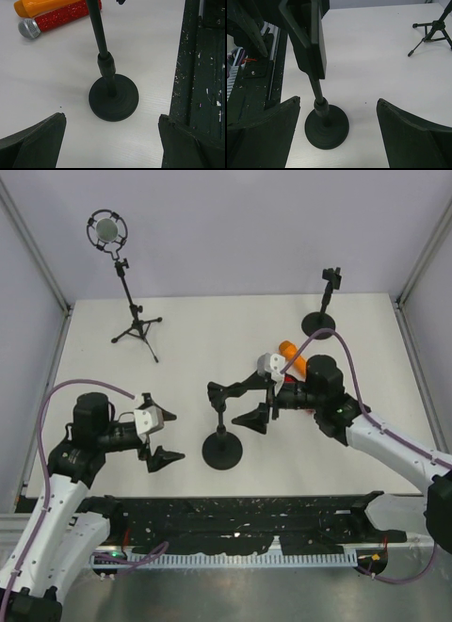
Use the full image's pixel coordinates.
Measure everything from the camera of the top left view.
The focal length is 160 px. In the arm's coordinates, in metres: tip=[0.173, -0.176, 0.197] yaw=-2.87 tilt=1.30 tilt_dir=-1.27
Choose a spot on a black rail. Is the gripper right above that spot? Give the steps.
Black rail: at (212, 81)
Spot straight below the gripper: (122, 144)
Offset right in the picture ≈ 0.203 m
Offset up in the picture ≈ 0.130 m
Picture right, in the arm's axes = (cos(yaw), sin(yaw)) = (cos(-2.87), sin(-2.87)) = (-0.963, -0.268)
Picture up, in the arm's axes = (-sin(yaw), cos(yaw)) = (0.268, -0.963)
Move = offset right · picture right + offset up · picture up = 0.203 · (-0.963, -0.268) + 0.130 · (0.268, -0.963) = (-0.161, -0.180) m
Goal = tip + move = (0.173, -0.176) + (-0.161, -0.180) = (0.012, -0.356) m
Distance to move = √((-0.161)² + (-0.180)²) = 0.241 m
Lined up (within 0.02 m)? 0.241 ≥ 0.02, so no
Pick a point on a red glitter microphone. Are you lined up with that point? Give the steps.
Red glitter microphone: at (66, 16)
Spot straight below the gripper: (122, 144)
Offset right in the picture ≈ -0.140 m
Offset up in the picture ≈ 0.333 m
Picture right, in the arm's axes = (cos(yaw), sin(yaw)) = (cos(-2.87), sin(-2.87)) = (-0.963, -0.268)
Picture up, in the arm's axes = (-sin(yaw), cos(yaw)) = (0.268, -0.963)
Move = offset right · picture right + offset up · picture up = -0.140 · (-0.963, -0.268) + 0.333 · (0.268, -0.963) = (0.224, -0.283) m
Goal = tip + move = (0.173, -0.176) + (0.224, -0.283) = (0.397, -0.459) m
Distance to move = √(0.224² + (-0.283)²) = 0.361 m
Lined up (within 0.02 m)? 0.361 ≥ 0.02, so no
